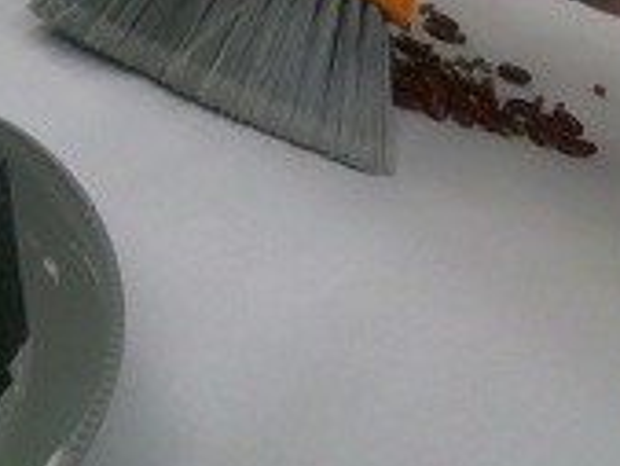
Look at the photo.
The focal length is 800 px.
Please compute the straight-line distance between the grey-bristled brush located at (232, 23) and pixel (97, 170). Report lengths in centimeters. Leave out the unit.
7.5
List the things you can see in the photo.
A brush, some dark red beans mixed with small greenish ones, and part of a round dish holding something dark, all on a white surface.
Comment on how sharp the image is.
Blurry and low resolution.
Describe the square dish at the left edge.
The dish there is round, not square.
Is the distance from the camera to pixel (137, 262) greater than the distance to pixel (368, 31)? Answer yes or no.
No.
